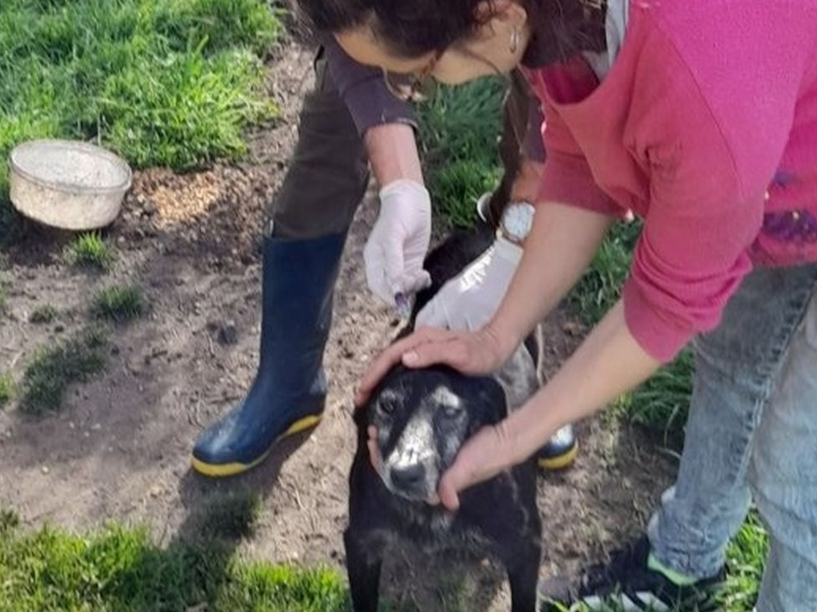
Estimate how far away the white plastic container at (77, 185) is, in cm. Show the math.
Opposite edges: (8, 182), (132, 182)
True size: about 37.4 cm
Apparent size = 132 - 8 = 124 px
Focal length: about 1310 px
Depth = focal length * true size / apparent size = 1310 * 37.4 / 124 = 395.1 cm
